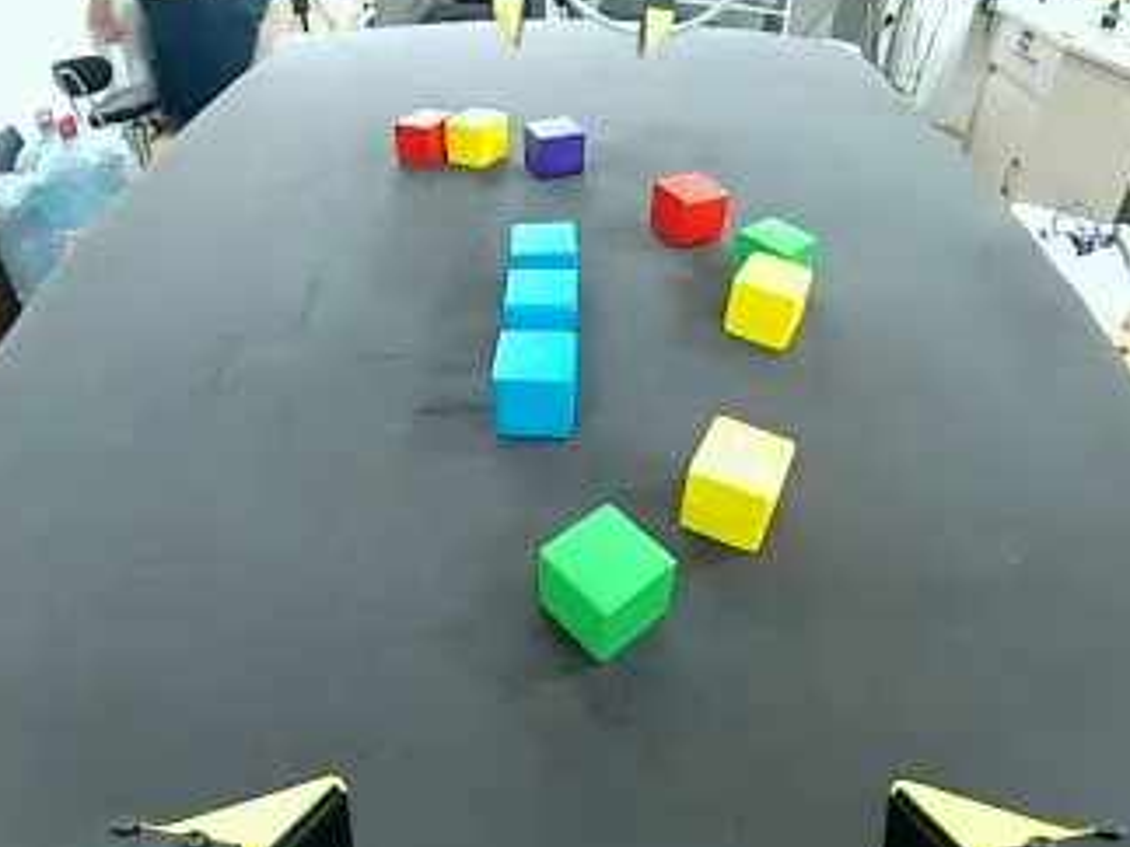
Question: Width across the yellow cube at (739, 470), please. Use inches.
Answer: 1.2

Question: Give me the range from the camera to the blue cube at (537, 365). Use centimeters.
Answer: 27.2

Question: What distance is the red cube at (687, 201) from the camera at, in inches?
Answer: 14.3

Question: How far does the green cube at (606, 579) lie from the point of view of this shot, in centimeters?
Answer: 21.6

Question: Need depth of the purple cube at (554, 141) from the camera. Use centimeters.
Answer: 41.2

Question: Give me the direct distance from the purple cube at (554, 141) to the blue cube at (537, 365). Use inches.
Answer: 8.9

